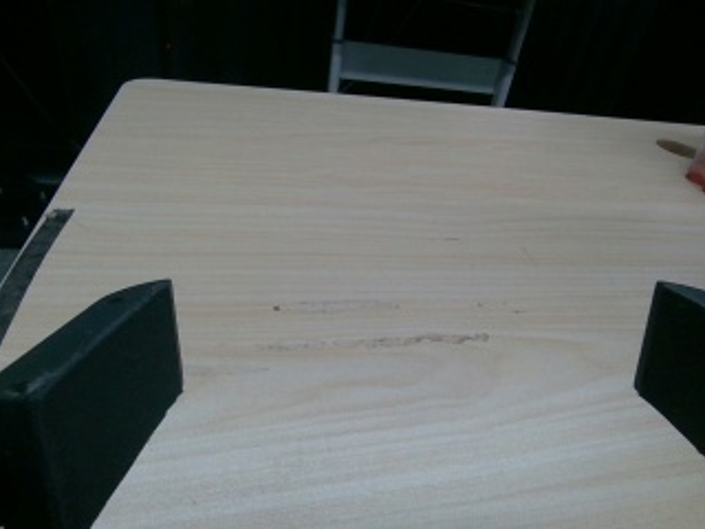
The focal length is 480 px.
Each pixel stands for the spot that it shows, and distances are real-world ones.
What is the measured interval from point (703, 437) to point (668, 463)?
0.14 m

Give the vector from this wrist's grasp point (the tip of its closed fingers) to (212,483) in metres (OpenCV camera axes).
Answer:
(-0.059, 0.065, 0.047)

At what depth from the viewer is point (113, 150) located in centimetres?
34.4

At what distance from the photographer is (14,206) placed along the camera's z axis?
128.9 centimetres

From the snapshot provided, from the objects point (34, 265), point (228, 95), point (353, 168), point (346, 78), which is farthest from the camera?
point (346, 78)

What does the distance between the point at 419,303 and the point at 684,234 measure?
0.23 m

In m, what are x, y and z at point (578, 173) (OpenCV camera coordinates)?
(0.195, -0.079, 0.407)

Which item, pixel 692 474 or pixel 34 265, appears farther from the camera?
pixel 34 265

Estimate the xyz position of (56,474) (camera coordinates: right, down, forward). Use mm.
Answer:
(-36, 25, 58)

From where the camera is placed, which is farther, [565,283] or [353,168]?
[353,168]

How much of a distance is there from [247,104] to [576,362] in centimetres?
35.8

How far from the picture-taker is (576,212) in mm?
347

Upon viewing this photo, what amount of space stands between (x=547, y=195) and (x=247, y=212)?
0.23 meters

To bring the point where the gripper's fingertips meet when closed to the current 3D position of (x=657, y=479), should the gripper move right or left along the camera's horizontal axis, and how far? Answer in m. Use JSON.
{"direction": "right", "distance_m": 0.103}

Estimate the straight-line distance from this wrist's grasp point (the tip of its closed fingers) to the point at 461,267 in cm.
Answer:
16.9

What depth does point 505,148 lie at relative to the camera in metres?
0.43

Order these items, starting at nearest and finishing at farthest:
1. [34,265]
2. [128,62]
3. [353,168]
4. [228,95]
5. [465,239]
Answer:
[34,265]
[465,239]
[353,168]
[228,95]
[128,62]

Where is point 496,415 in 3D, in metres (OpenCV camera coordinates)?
(0.059, 0.062, 0.193)

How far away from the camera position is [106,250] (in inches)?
9.95

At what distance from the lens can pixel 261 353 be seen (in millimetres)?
207

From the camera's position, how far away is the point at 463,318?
240 millimetres

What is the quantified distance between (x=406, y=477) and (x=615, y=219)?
0.27 meters

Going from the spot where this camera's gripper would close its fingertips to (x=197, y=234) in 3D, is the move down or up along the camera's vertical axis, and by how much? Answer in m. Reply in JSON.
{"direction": "up", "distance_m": 0.024}

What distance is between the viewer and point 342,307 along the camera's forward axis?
0.24m

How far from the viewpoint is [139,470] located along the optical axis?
16.1 cm

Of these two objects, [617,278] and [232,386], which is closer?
[232,386]

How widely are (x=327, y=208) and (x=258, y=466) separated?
180 millimetres
